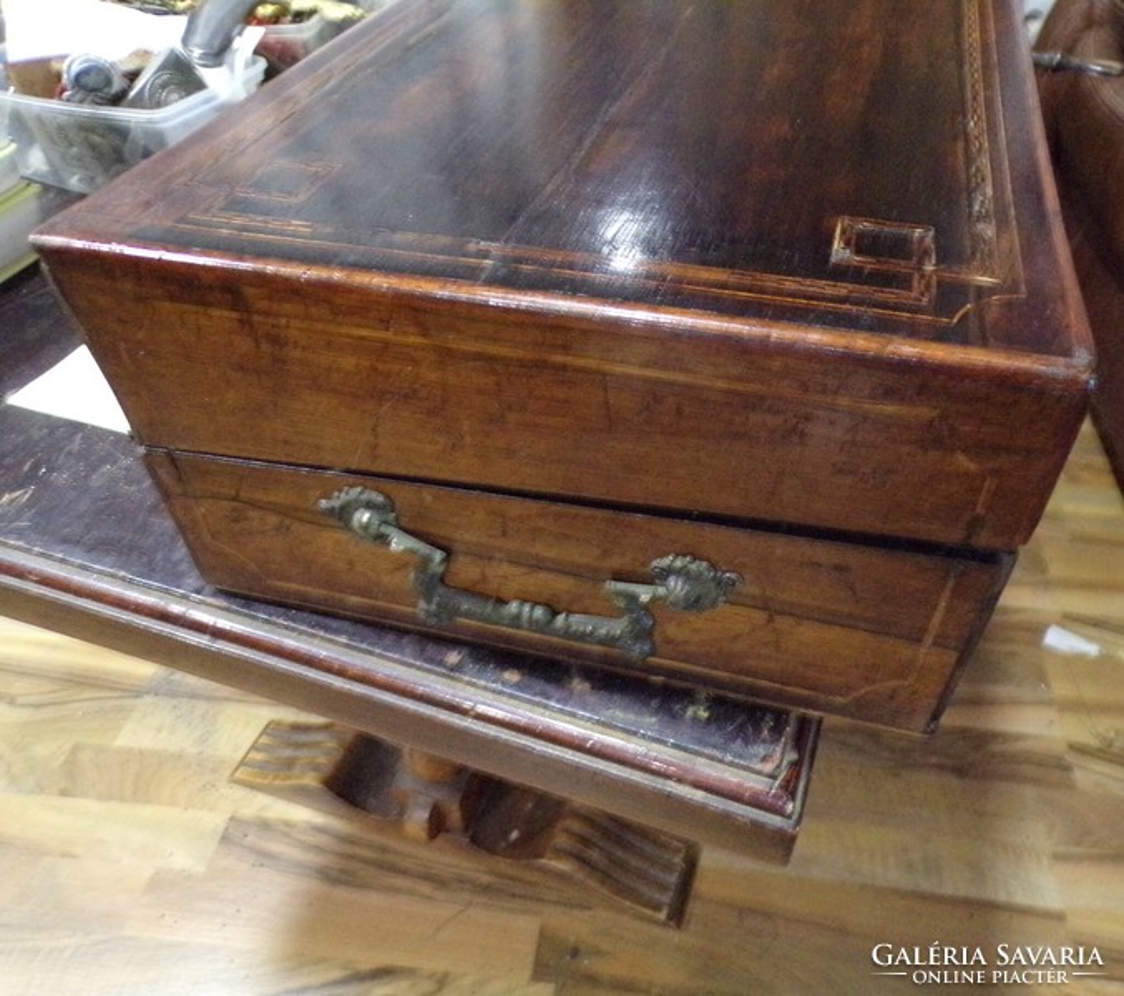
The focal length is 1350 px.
The estimated depth of the wooden stand base from the camera is 1.130 meters.
The spot at (832, 415) is at a depth of 0.645 meters.
Looking through the camera, the spot at (940, 820) is about 1.156 meters away.
Along the camera's viewing axis, the spot at (58, 518) is 0.905 meters out.
The range from the camera to the spot at (816, 171) is 0.762 meters.
